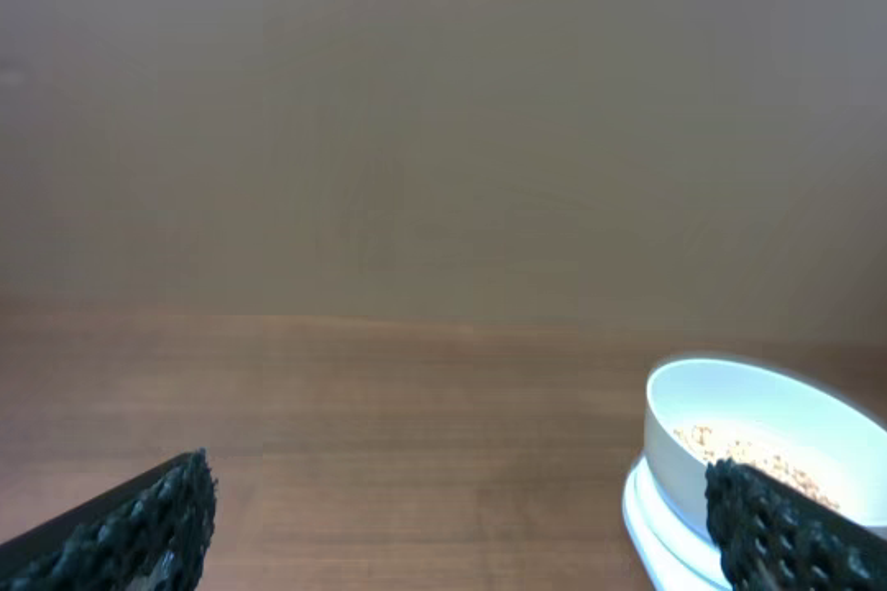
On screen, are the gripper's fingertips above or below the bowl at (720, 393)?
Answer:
below
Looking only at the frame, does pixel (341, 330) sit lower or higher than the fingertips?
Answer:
higher
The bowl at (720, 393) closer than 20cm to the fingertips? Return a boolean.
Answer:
false
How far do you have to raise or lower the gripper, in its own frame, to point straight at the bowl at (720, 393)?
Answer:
18.2cm down
